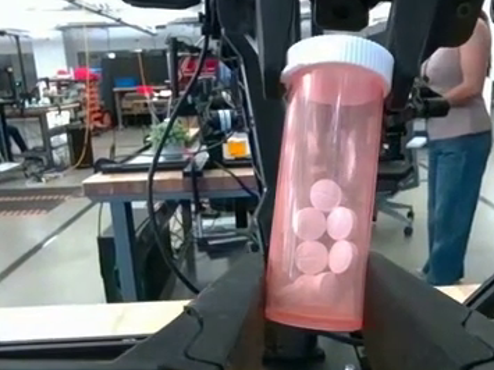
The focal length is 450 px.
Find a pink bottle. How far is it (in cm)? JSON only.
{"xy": [338, 70], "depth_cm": 11.2}
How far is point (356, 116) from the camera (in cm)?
11.0
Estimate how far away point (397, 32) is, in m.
0.130
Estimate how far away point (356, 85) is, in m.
0.111
